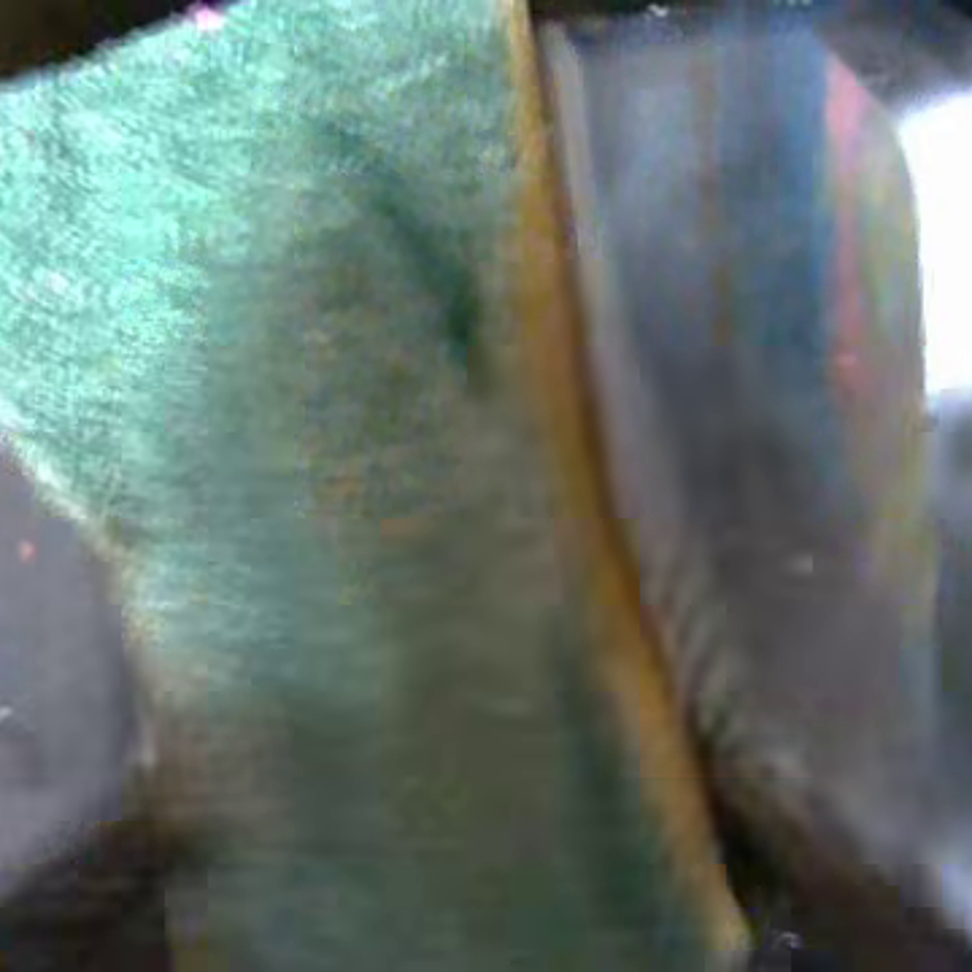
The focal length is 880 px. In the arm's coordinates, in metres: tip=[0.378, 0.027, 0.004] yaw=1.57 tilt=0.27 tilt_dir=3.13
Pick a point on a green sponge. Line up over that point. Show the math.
Green sponge: at (333, 487)
Where the gripper would land: (457, 804)
Offset right in the picture ≈ -0.012 m
Offset up in the picture ≈ 0.036 m
Picture right, in the arm's axes = (cos(yaw), sin(yaw)) = (cos(1.57), sin(1.57)) = (0.001, 1.000)
Picture up, in the arm's axes = (-sin(yaw), cos(yaw)) = (-1.000, 0.001)
Move = offset right * picture right + offset up * picture up = -0.012 * (0.001, 1.000) + 0.036 * (-1.000, 0.001) = (-0.036, -0.012) m
Goal = tip + move = (0.378, 0.027) + (-0.036, -0.012) = (0.342, 0.015) m
Distance to move = sqrt((-0.036)^2 + (-0.012)^2) = 0.038 m
Lined up already (within 0.02 m)? 0.038 >= 0.02, so no
